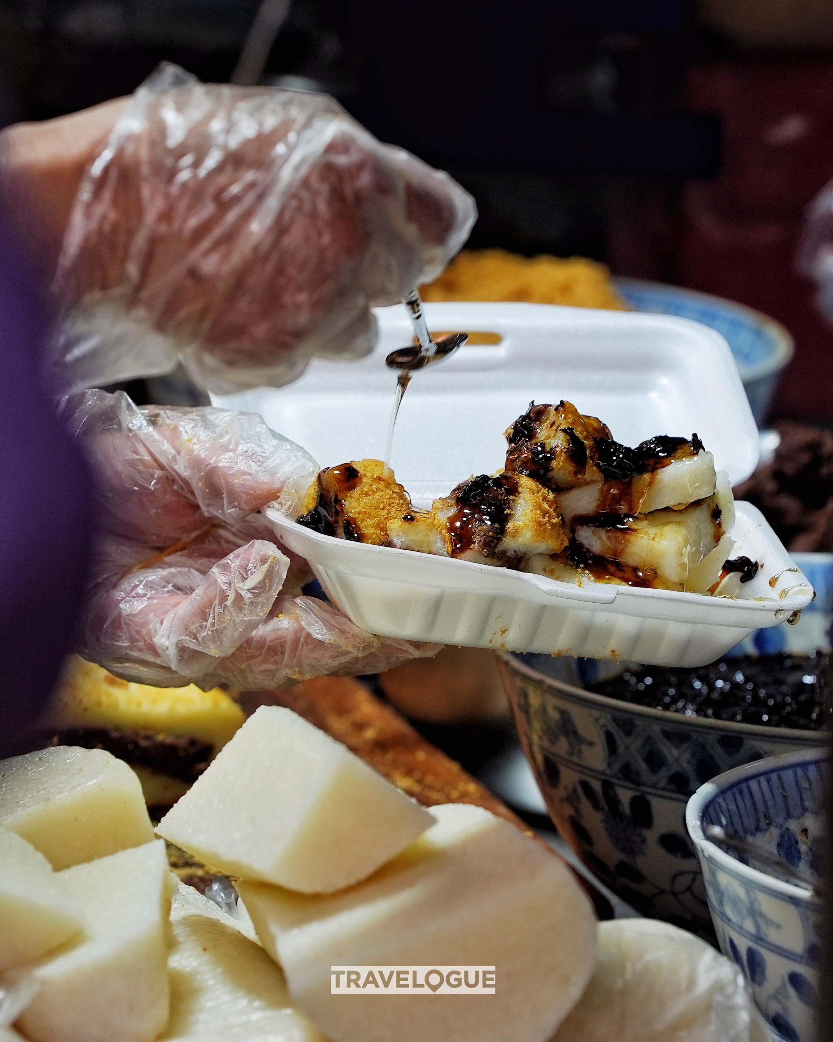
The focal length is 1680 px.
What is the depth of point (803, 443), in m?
0.71
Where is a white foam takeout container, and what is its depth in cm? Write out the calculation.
Location: (473, 441)
Opposite edges: (214, 399), (810, 587)
Span in the image = √((810 − 214)² + (587 − 399)²) = 625 px
True span ≈ 22.0 cm
Depth = focal length × true span ÷ span in the image = 1680 × 22.0 ÷ 625 = 59.1 cm
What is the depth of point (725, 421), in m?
0.58
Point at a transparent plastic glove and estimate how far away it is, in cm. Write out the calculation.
Location: (242, 237)
Opposite edges: (57, 283), (457, 187)
Span in the image = √((457 − 57)² + (283 − 187)²) = 411 px
True span ≈ 11.3 cm
Depth = focal length × true span ÷ span in the image = 1680 × 11.3 ÷ 411 = 46.2 cm
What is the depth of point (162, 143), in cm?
45.9
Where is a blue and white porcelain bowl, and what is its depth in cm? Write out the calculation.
Location: (630, 778)
Opposite edges: (502, 654), (711, 925)
Span in the image = √((711 − 502)² + (925 − 654)²) = 342 px
True span ≈ 10.7 cm
Depth = focal length × true span ÷ span in the image = 1680 × 10.7 ÷ 342 = 52.6 cm
